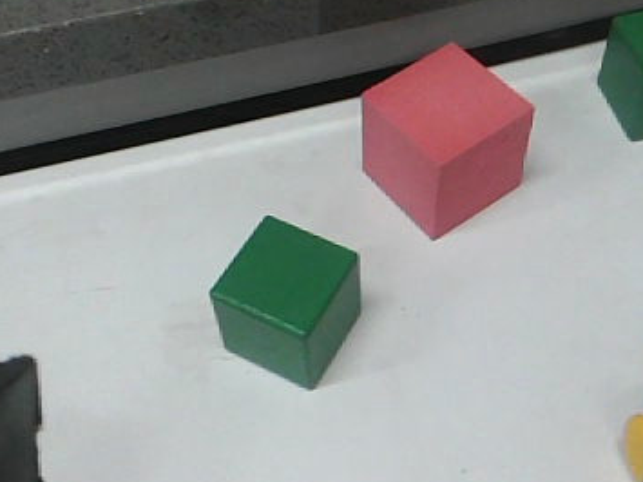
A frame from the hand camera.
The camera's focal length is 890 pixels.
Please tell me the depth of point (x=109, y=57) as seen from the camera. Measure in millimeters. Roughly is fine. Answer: 445 millimeters
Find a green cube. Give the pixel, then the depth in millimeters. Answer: (x=290, y=298), 381 millimeters
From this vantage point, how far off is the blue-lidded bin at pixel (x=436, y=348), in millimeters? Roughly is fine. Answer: No blue-lidded bin in this image
